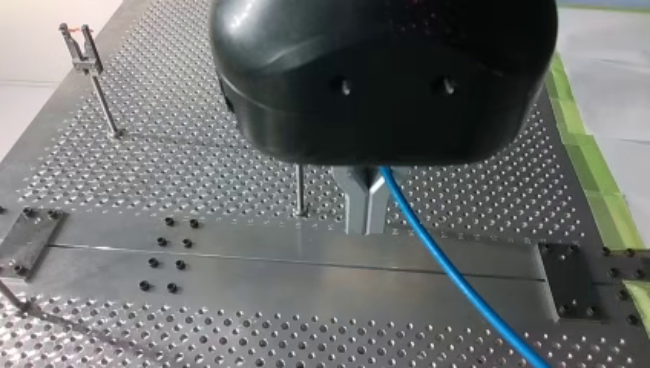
If I'm looking through this camera, how far away is the spot at pixel (425, 281)? roughly 52.9 cm
Guess how far the clips at (91, 46) is from the lens. roughly 57.1 cm
Distance of the spot at pixel (578, 247) from camera < 72 cm? True or false? true
